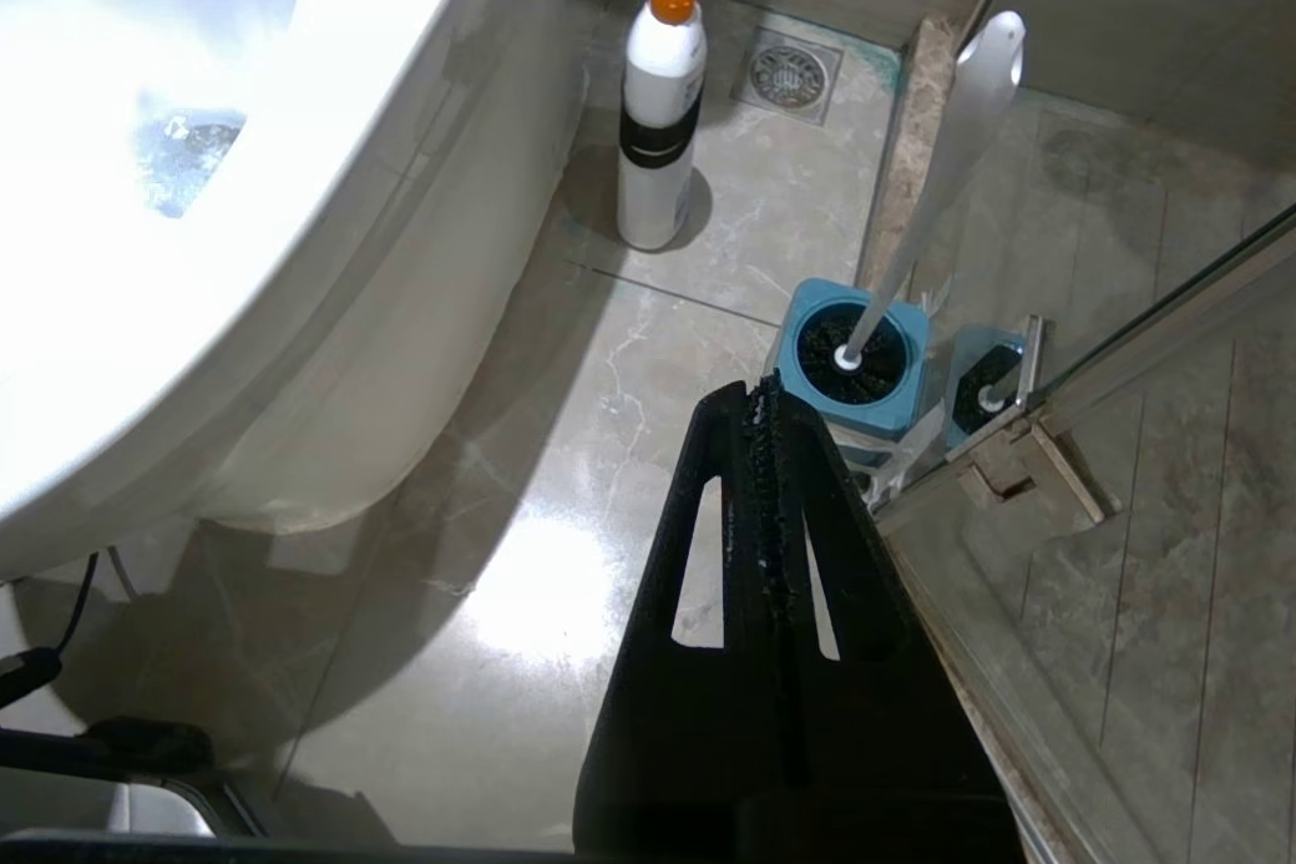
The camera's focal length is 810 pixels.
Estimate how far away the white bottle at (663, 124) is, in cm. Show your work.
True span ≈ 5.9 cm
Endpoints: (618, 121), (696, 127)
Span in pixels = sqrt((696 - 618)^2 + (127 - 121)^2) = 78 px
Distance = focal length * true span / span in pixels = 810 * 5.9 / 78 = 61.3 cm
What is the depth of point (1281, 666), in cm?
68.0
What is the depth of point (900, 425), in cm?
55.3
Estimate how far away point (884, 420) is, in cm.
55.5
